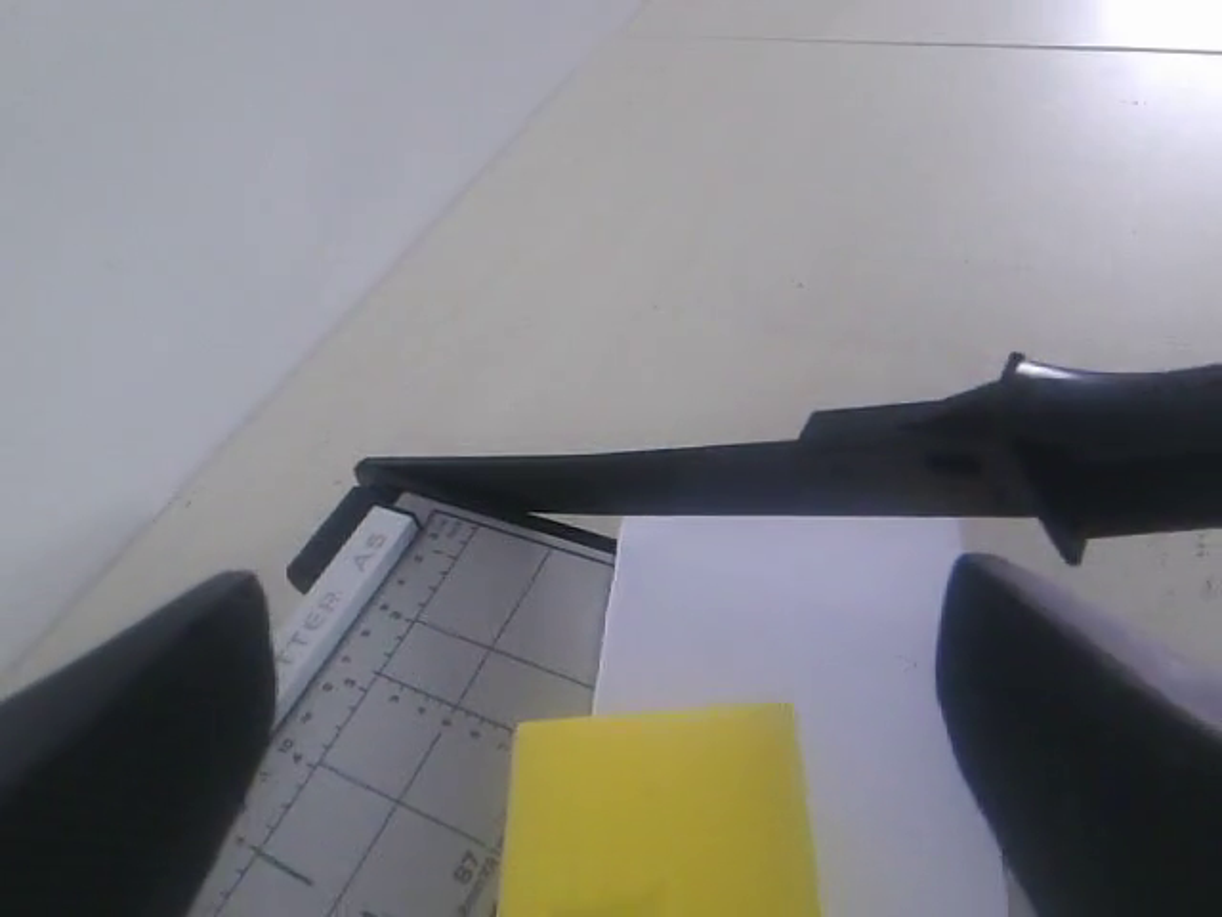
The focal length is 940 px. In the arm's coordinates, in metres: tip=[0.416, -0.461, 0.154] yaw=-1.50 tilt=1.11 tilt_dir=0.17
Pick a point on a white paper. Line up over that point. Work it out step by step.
White paper: at (783, 633)
Where the gripper would land: (707, 876)
Offset right in the image: about 0.021 m
Offset up in the image: about 0.082 m
Image right, in the arm's axes = (cos(yaw), sin(yaw)) = (cos(-1.50), sin(-1.50)) = (0.071, -0.997)
Image up, in the arm's axes = (-sin(yaw), cos(yaw)) = (0.997, 0.071)
Move = offset right * image right + offset up * image up = 0.021 * (0.071, -0.997) + 0.082 * (0.997, 0.071) = (0.083, -0.015) m
New position = tip + move = (0.416, -0.461) + (0.083, -0.015) = (0.499, -0.476) m
Distance to move = sqrt(0.083^2 + (-0.015)^2) = 0.084 m
Already lined up (within 0.02 m)? 0.084 >= 0.02, so no
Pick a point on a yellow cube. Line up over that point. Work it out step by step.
Yellow cube: at (659, 812)
Where the gripper would land: (707, 876)
Offset right in the image: about -0.008 m
Offset up in the image: about 0.013 m
Image right, in the arm's axes = (cos(yaw), sin(yaw)) = (cos(-1.50), sin(-1.50)) = (0.071, -0.997)
Image up, in the arm's axes = (-sin(yaw), cos(yaw)) = (0.997, 0.071)
Move = offset right * image right + offset up * image up = -0.008 * (0.071, -0.997) + 0.013 * (0.997, 0.071) = (0.012, 0.009) m
New position = tip + move = (0.416, -0.461) + (0.012, 0.009) = (0.428, -0.452) m
Distance to move = sqrt(0.012^2 + 0.009^2) = 0.015 m
Already lined up (within 0.02 m)? 0.015 < 0.02, so yes
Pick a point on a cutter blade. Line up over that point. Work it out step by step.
Cutter blade: at (688, 480)
Where the gripper would land: (707, 876)
Offset right in the image: about 0.001 m
Offset up in the image: about 0.107 m
Image right, in the arm's axes = (cos(yaw), sin(yaw)) = (cos(-1.50), sin(-1.50)) = (0.071, -0.997)
Image up, in the arm's axes = (-sin(yaw), cos(yaw)) = (0.997, 0.071)
Move = offset right * image right + offset up * image up = 0.001 * (0.071, -0.997) + 0.107 * (0.997, 0.071) = (0.107, 0.007) m
New position = tip + move = (0.416, -0.461) + (0.107, 0.007) = (0.523, -0.454) m
Distance to move = sqrt(0.107^2 + 0.007^2) = 0.107 m
Already lined up (within 0.02 m)? 0.107 >= 0.02, so no
